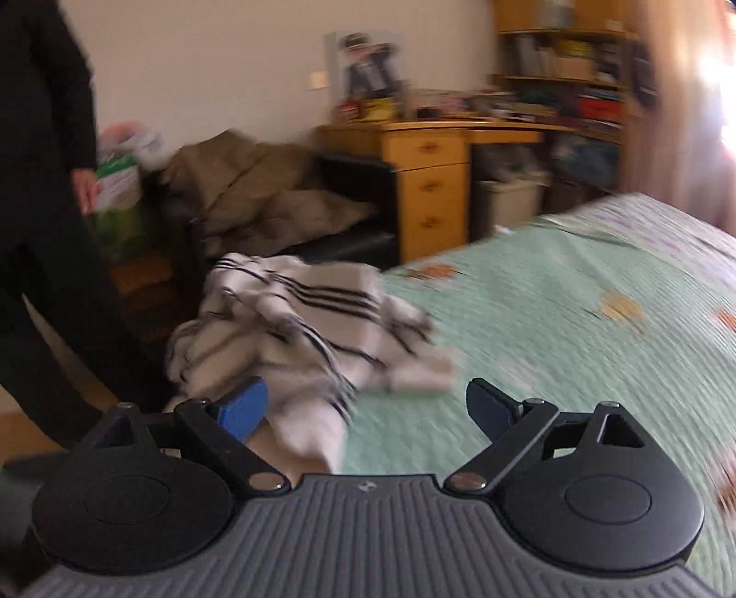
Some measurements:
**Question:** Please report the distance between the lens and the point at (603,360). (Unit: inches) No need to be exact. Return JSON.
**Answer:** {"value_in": 13}

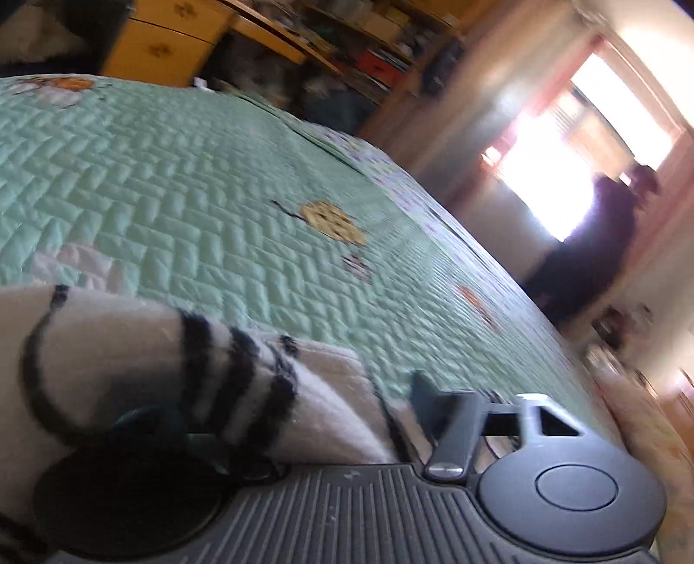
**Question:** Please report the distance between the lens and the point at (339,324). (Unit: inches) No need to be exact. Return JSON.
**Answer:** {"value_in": 8}

